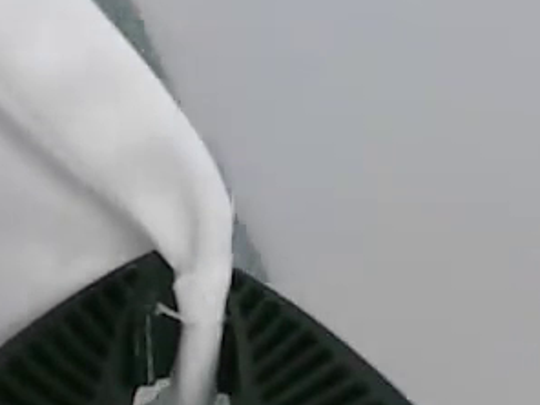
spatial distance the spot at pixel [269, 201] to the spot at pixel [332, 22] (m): 0.082
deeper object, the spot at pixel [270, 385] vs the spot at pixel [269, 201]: spot at pixel [269, 201]
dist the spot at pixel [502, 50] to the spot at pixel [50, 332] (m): 0.193
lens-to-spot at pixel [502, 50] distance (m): 0.259
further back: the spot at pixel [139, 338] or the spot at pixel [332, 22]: spot at pixel [332, 22]
